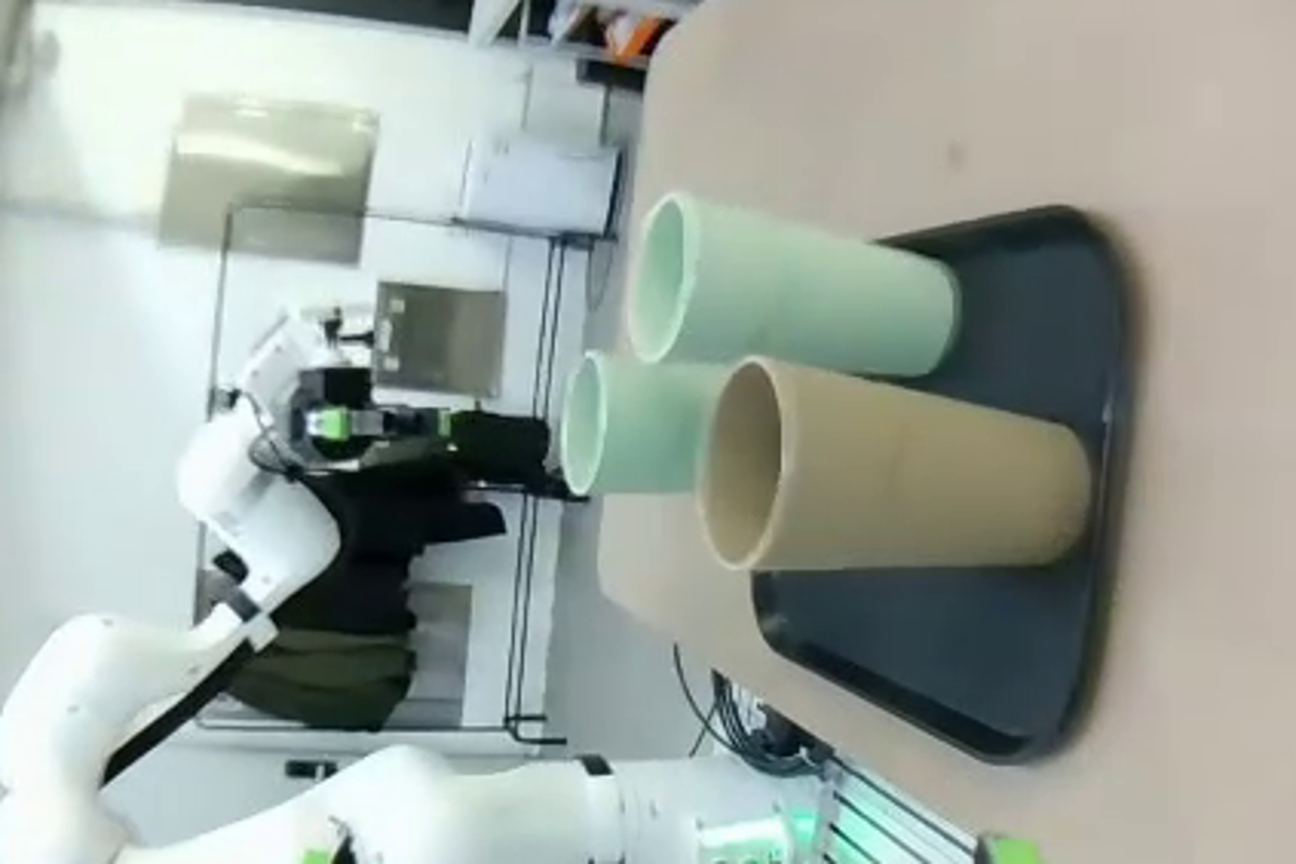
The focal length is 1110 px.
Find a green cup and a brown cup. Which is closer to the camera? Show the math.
Green cup: pixel (733, 283), depth ~ 51.4 cm
Brown cup: pixel (834, 473), depth ~ 40.8 cm
Depths: 40.8 < 51.4
Answer: brown cup
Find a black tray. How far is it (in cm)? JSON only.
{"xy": [978, 657], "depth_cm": 53.3}
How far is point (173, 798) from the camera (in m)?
4.020
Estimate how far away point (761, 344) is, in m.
0.541
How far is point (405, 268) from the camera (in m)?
4.154
